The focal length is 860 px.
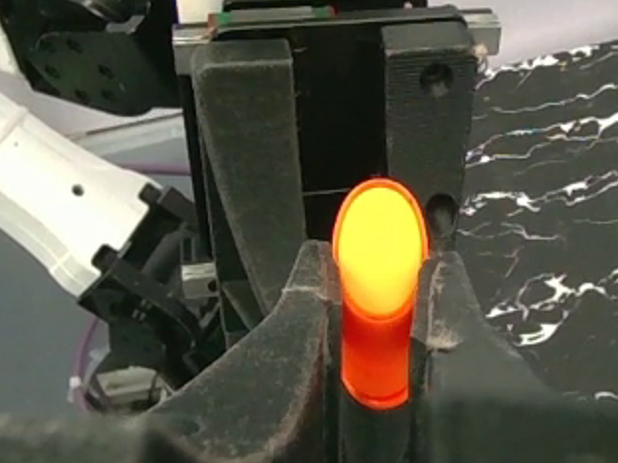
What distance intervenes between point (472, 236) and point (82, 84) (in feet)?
1.138

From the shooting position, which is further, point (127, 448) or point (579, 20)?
point (579, 20)

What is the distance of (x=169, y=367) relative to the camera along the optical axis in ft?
1.698

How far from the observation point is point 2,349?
2.269 ft

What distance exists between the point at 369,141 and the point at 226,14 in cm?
4.6

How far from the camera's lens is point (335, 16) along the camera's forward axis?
196mm

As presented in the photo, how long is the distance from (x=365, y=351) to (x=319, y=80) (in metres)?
0.104

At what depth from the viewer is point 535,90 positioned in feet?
2.238

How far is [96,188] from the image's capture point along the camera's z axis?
1.593 ft

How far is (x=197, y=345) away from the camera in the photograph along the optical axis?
1.686 ft

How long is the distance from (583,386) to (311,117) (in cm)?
35.3

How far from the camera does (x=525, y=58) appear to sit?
71.4 cm

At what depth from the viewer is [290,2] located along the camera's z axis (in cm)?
20.2

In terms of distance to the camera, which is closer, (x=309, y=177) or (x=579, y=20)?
(x=309, y=177)

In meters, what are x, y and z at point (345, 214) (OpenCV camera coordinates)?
(0.006, -0.003, 0.134)

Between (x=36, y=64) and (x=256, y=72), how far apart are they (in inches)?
6.75

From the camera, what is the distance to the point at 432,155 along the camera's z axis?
0.200 metres

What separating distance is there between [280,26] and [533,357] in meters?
0.383

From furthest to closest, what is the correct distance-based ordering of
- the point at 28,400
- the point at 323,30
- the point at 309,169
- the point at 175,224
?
the point at 28,400, the point at 175,224, the point at 309,169, the point at 323,30

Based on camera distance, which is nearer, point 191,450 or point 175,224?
point 191,450

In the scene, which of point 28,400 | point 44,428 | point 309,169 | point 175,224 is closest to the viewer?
point 44,428

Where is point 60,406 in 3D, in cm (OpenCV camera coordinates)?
(-16.8, 11.9, 63.3)

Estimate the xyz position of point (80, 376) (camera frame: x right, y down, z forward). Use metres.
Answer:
(-0.158, 0.101, 0.644)
